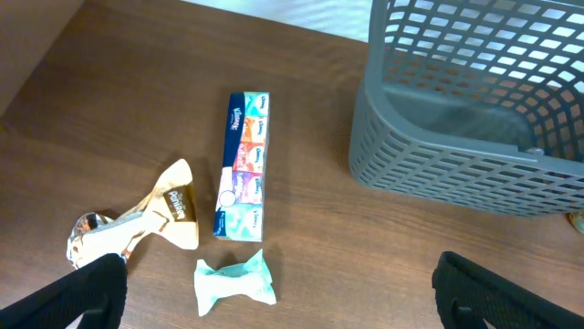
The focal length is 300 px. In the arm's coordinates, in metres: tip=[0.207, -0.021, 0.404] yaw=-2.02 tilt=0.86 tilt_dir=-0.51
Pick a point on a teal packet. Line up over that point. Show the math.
Teal packet: at (240, 279)
Going straight down, the gripper lands at: (270, 285)
Error right in the picture ≈ -0.046 m
Error up in the picture ≈ 0.008 m
Picture right, in the arm's axes = (cos(yaw), sin(yaw)) = (cos(-2.02), sin(-2.02)) = (-0.434, -0.901)
Picture up, in the arm's axes = (-sin(yaw), cos(yaw)) = (0.901, -0.434)
Move = error right × picture right + error up × picture up = -0.046 × (-0.434, -0.901) + 0.008 × (0.901, -0.434) = (0.027, 0.038) m
Goal = tip + move = (0.207, -0.021) + (0.027, 0.038) = (0.234, 0.017) m
Length of the move = √(0.027² + 0.038²) = 0.047 m
Lined up before the move (within 0.02 m)? 0.047 ≥ 0.02, so no
